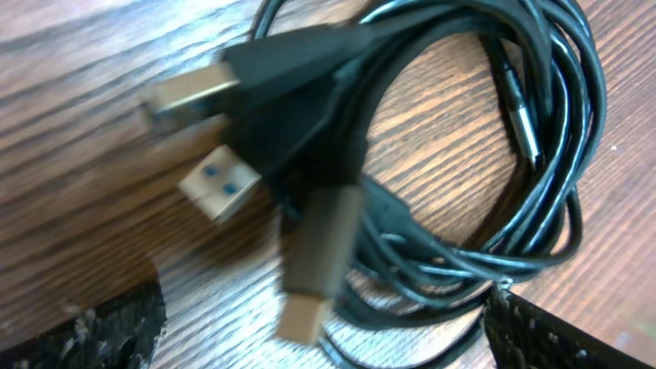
**Relative to the camera, is pixel column 322, row 45 farther off than pixel column 602, row 316? True or false?**
false

**How far does the camera sit from pixel column 68, row 292? (Unit: millimetres)**
89 mm

**quick check: pixel column 513, row 107 or pixel column 321, row 93 closer to cam?**
pixel column 321, row 93

**Give the depth of pixel column 517, row 136 relative to the camera. (Unit: millimetres)**
134 mm

**I'd like to know the distance between pixel column 513, row 107 and pixel column 68, row 292. (Unit: millimetres)**
159 mm

**What's the camera's distance to pixel column 356, row 347? (Unit: millimetres)**
127 mm

